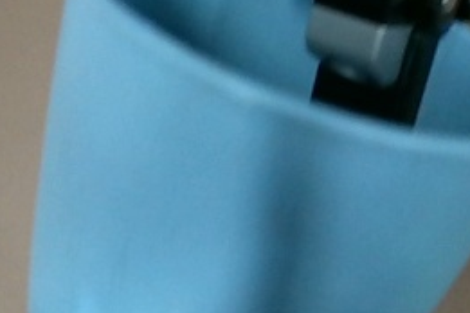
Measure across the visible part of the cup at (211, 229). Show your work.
Real size ≈ 8.9 cm
Edges: (39, 205), (463, 266)
Size in pixels = √((463 − 39)² + (266 − 205)²) = 428 px
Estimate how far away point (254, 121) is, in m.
0.115
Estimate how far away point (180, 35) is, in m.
0.183
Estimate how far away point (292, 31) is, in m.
0.181
